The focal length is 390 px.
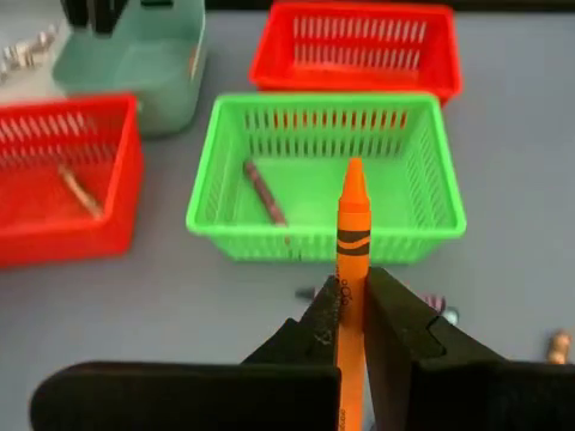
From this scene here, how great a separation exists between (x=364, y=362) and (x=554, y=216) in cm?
24.9

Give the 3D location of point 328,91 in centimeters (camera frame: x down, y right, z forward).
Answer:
(-8.8, 2.9, 27.5)

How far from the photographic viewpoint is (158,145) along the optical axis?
328 millimetres

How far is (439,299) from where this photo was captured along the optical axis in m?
0.234

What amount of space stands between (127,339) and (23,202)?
147 millimetres

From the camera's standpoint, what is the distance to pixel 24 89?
1.244 ft

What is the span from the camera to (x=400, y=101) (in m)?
0.261

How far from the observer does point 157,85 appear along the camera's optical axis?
0.936 feet

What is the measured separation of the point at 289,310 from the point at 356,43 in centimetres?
25.2

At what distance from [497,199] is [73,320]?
300 millimetres

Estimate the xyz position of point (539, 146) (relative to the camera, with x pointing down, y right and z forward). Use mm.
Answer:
(-55, 201, 301)

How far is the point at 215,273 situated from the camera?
0.259 m

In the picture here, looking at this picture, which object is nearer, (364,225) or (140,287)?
(364,225)

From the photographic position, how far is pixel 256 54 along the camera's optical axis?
0.296 metres

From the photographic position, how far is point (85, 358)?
23.2 cm

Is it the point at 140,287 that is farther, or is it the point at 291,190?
the point at 291,190

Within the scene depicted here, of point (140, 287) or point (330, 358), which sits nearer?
point (330, 358)

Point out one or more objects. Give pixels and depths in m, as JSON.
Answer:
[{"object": "orange crayon", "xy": [353, 234], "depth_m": 0.094}, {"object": "wrapped shaft", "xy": [347, 287], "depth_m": 0.091}, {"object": "purple crayon", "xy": [265, 190], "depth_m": 0.283}, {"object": "green basket", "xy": [324, 180], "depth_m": 0.295}]
